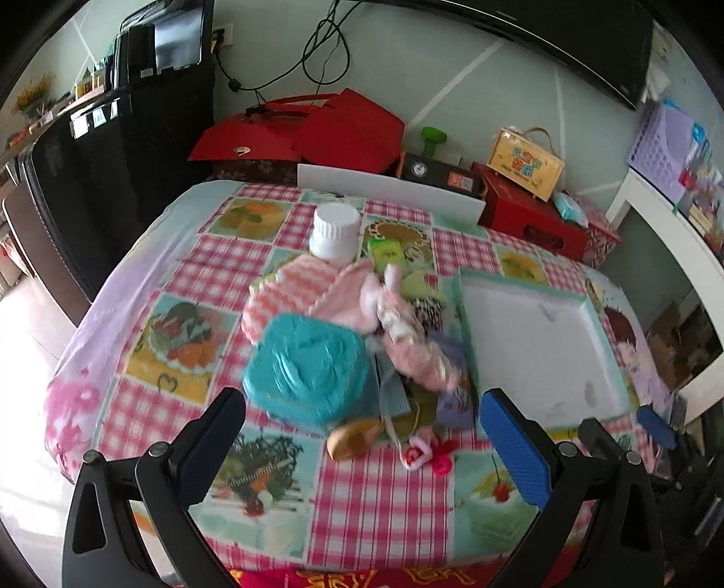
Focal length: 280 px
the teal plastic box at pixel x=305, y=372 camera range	0.189 m
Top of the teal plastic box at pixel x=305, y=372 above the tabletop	0.086 m
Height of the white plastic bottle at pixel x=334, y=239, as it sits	0.096 m
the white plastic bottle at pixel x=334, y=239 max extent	0.072 m
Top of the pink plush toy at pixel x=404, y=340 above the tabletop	0.083 m
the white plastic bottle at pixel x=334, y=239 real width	0.051 m
